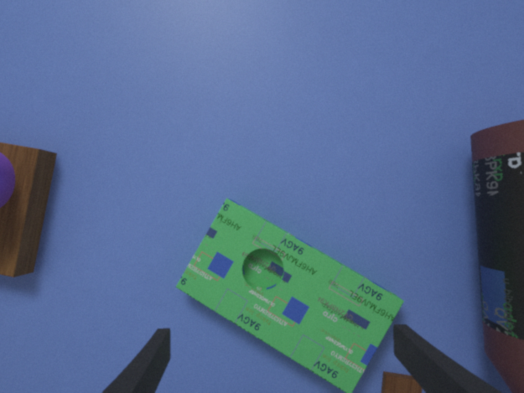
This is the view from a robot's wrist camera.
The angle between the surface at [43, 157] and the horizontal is 90°.
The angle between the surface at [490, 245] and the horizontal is 85°.
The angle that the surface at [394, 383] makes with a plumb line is 90°.
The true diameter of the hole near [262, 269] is 1 inch.
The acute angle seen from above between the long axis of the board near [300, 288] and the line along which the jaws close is 31°.
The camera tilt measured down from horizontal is 86°.
